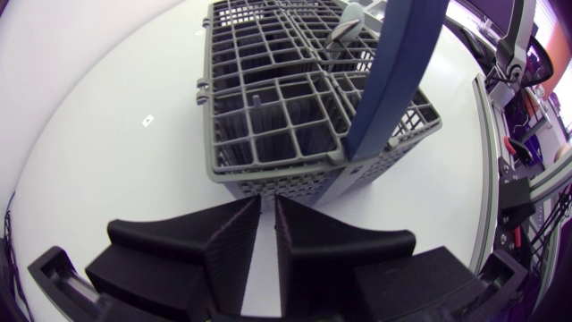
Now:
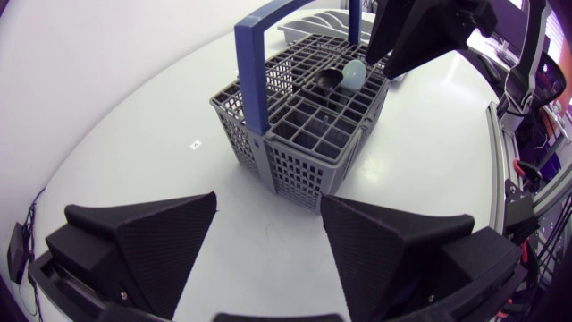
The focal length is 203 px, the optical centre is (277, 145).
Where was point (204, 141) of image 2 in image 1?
[157, 116]
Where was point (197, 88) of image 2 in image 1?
[151, 56]
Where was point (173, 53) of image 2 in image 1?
[130, 23]
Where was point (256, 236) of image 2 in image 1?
hidden
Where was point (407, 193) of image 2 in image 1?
[395, 168]
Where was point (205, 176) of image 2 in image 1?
[157, 157]
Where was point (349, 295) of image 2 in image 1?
on the gripper
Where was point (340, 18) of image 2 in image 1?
out of view
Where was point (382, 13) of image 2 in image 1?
out of view
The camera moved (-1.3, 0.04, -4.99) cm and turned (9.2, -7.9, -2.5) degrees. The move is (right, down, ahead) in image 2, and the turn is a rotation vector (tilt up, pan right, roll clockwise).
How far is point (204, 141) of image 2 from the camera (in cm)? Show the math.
Match in image 1: (157, 116)
Lens distortion: too large to triangulate
Estimated depth ≈ 32.9 cm
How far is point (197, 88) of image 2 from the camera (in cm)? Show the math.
Match in image 1: (151, 56)
Lens distortion: too large to triangulate
Estimated depth ≈ 43.6 cm
